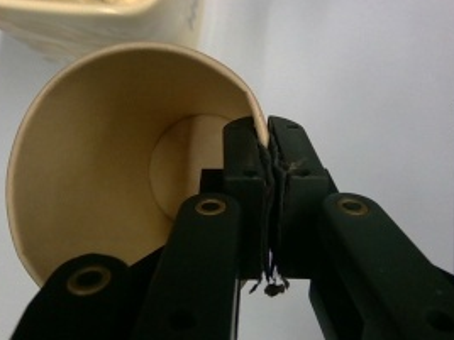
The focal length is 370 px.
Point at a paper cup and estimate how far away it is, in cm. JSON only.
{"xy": [121, 163], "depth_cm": 16.6}
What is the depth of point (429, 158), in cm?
34.5
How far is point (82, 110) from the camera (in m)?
0.12
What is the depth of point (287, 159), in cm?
8.6
